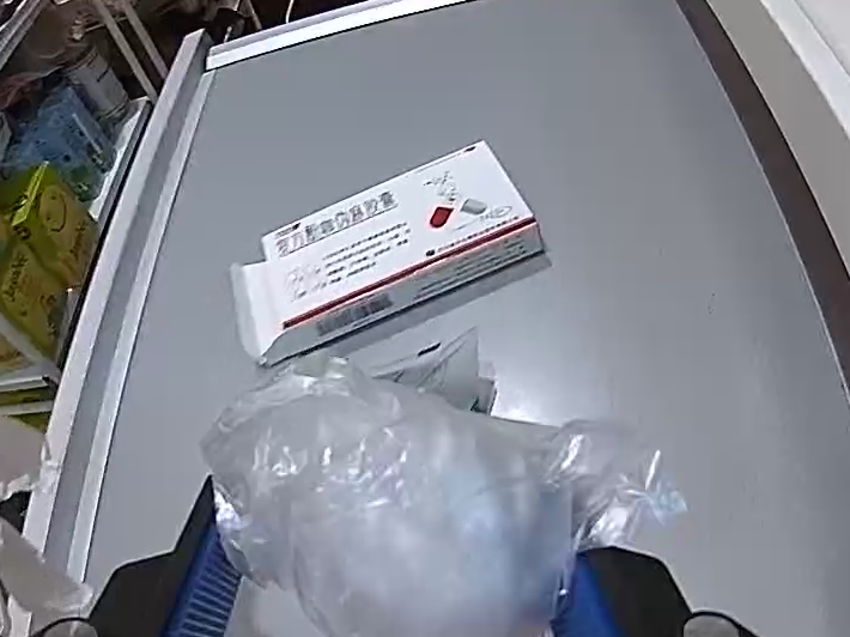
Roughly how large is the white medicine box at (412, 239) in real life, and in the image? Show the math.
Real span ≈ 15.5 cm
Edge pixels: (237, 314), (519, 194)
Span in the image = sqrt((519 - 237)^2 + (314 - 194)^2) = 306 px
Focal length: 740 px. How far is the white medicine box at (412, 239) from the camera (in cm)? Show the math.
Depth = focal length * real span / span in the image = 740 * 15.5 / 306 = 37.5 cm
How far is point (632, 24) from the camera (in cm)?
43.4
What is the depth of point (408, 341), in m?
0.340
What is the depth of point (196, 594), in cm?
8.7
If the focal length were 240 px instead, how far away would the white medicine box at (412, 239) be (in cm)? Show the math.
Depth = focal length * real span / span in the image = 240 * 15.5 / 306 = 12.2 cm
